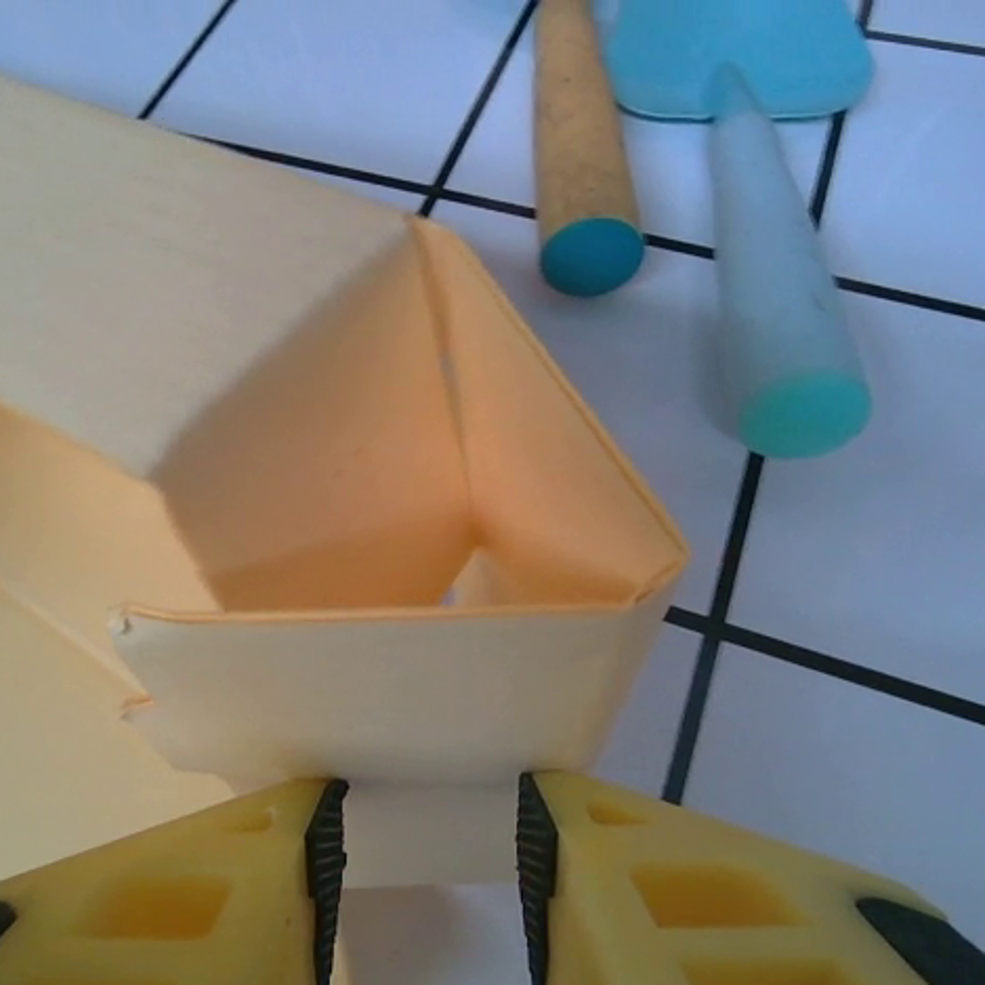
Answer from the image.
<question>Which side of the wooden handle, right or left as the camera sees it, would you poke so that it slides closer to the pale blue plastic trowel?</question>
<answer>Left</answer>
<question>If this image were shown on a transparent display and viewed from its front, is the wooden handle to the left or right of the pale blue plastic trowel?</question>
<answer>Left</answer>
